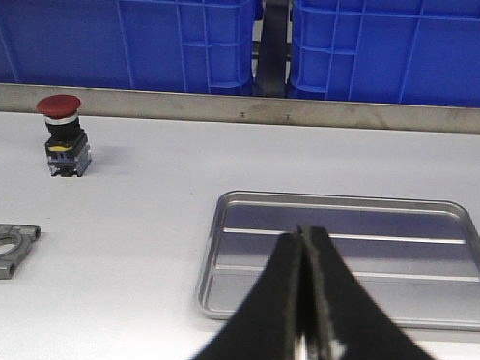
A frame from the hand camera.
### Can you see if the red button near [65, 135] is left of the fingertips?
Yes.

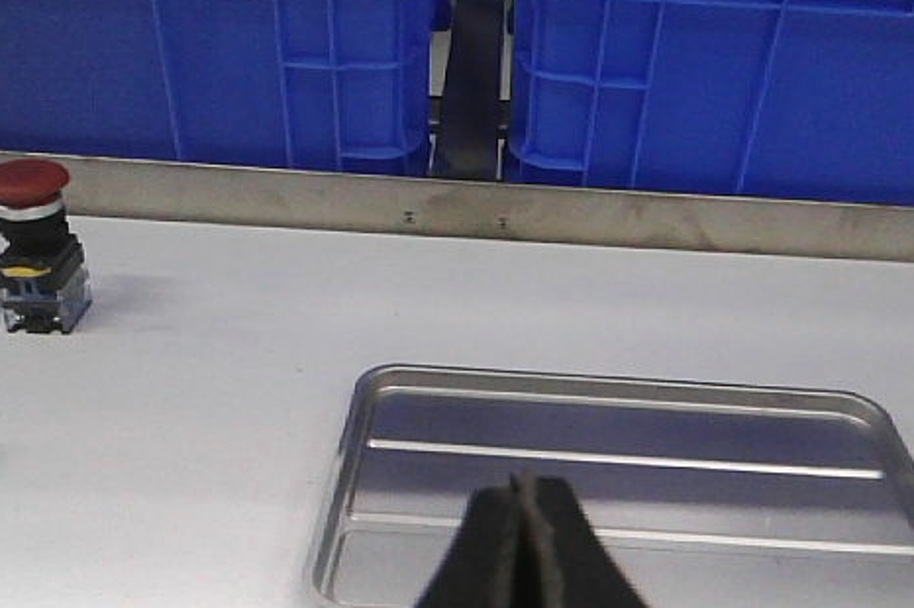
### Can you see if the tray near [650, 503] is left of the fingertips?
No.

